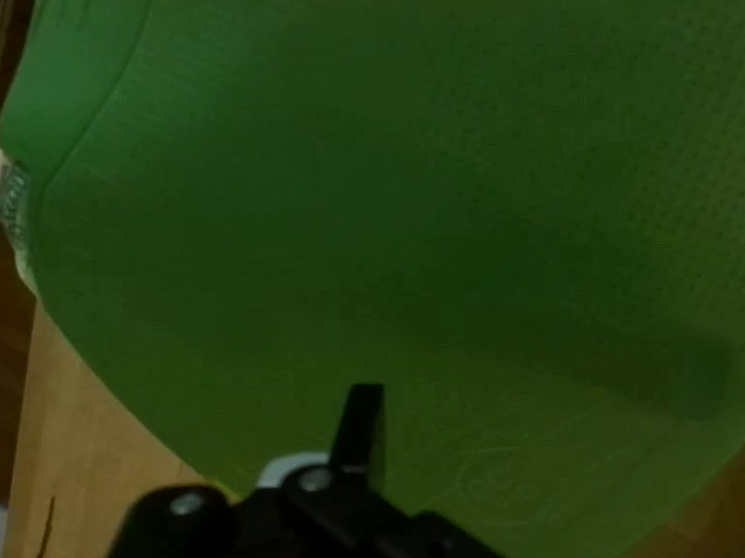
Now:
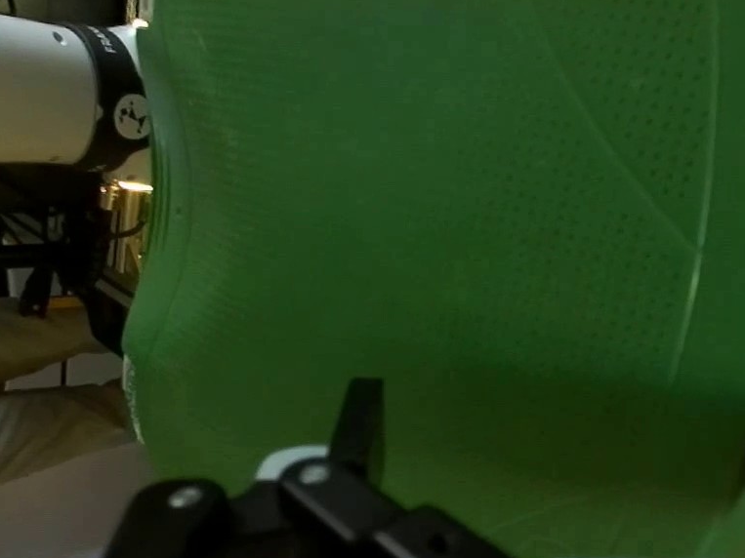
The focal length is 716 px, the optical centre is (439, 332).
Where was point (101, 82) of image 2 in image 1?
out of view
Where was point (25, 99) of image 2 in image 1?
out of view
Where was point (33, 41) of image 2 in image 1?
out of view
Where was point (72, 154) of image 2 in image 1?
out of view
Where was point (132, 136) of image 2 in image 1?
out of view
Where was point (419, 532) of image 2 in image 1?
on the gripper
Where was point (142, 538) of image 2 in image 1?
on the gripper
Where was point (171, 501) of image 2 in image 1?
on the gripper
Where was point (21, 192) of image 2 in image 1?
out of view
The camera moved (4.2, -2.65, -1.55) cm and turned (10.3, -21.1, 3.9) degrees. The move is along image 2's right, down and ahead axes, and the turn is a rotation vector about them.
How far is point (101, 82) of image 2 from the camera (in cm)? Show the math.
In image 1: out of view, so can't triangulate
Depth: about 57.7 cm
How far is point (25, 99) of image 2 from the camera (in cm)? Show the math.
In image 1: out of view, so can't triangulate
Depth: about 53.7 cm
